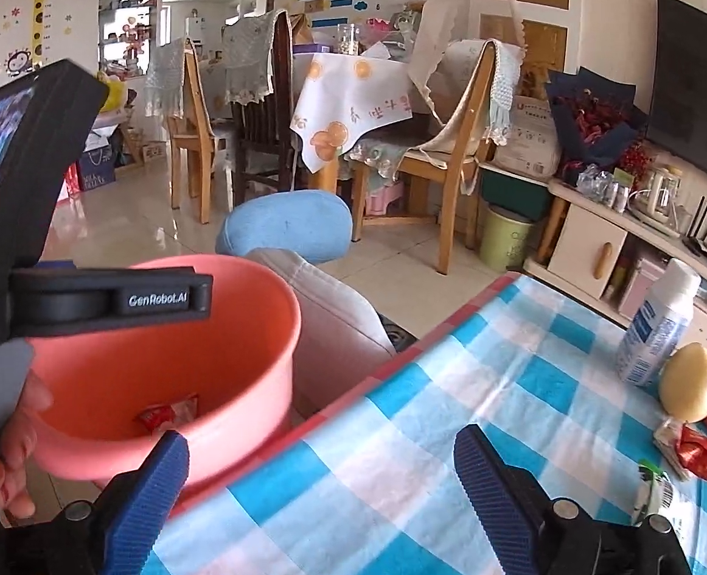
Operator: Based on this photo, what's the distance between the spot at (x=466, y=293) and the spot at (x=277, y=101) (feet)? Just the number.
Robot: 3.2
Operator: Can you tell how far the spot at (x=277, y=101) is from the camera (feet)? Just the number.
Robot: 4.0
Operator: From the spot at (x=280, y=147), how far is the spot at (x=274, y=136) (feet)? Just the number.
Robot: 0.2
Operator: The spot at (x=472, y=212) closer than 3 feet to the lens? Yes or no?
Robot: No
